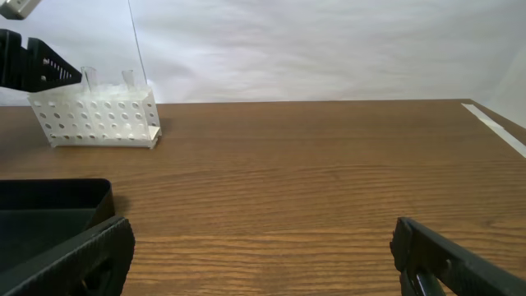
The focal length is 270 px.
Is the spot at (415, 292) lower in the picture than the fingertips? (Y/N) Y.
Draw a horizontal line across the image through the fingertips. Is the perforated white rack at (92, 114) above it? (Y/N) Y.
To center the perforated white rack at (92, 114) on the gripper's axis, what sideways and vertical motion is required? 28.0 centimetres to the left, 8.0 centimetres down.
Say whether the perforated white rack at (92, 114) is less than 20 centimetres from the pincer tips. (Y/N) N.
